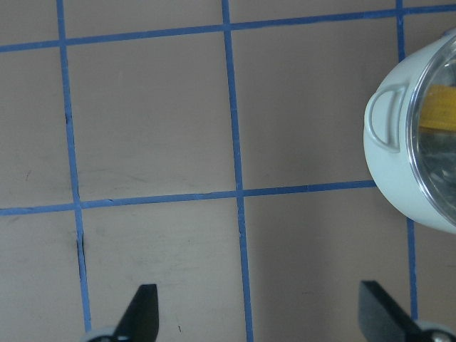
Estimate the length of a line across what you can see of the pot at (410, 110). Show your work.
True size ≈ 19.0 cm
Edge pixels: (410, 55), (410, 217)
Size in pixels = 217 - 55 = 162 px
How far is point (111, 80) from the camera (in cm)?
47.5
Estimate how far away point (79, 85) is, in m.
0.48
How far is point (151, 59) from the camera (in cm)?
47.2
